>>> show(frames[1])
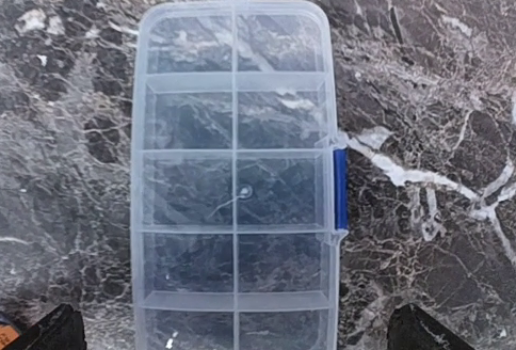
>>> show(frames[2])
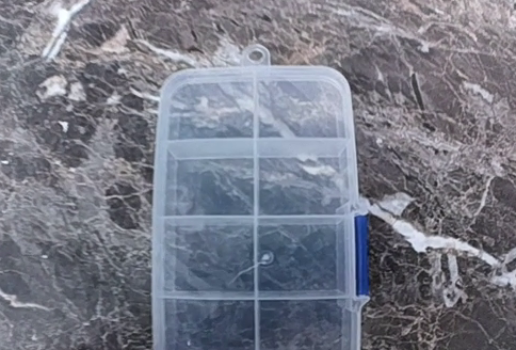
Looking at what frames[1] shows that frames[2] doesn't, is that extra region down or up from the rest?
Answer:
down
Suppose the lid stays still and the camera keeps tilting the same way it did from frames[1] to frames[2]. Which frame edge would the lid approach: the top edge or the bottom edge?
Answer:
the bottom edge
